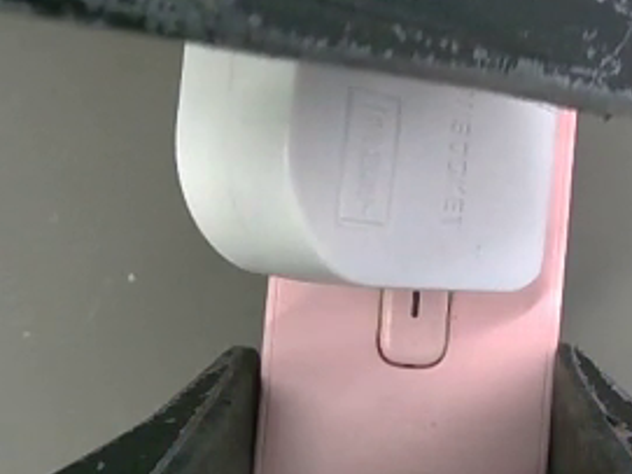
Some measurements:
pixel x=425, y=155 z distance from camera - 109 millimetres
pixel x=628, y=465 z distance from camera - 94 millimetres
pixel x=488, y=262 z distance from camera - 118 millimetres
pixel x=521, y=384 z distance from camera - 132 millimetres
pixel x=481, y=241 z distance from camera - 117 millimetres
pixel x=332, y=426 z distance from camera - 133 millimetres
pixel x=378, y=423 range from camera - 133 millimetres
measured distance pixel x=628, y=465 to pixel x=378, y=423 - 45 millimetres
